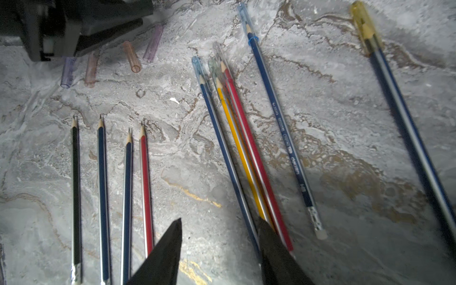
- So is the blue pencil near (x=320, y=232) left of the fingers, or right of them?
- Right.
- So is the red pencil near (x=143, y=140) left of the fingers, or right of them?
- Left.
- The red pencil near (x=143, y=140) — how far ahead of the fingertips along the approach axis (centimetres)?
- 9 centimetres.
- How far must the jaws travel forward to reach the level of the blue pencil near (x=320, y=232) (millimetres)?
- 9 millimetres.
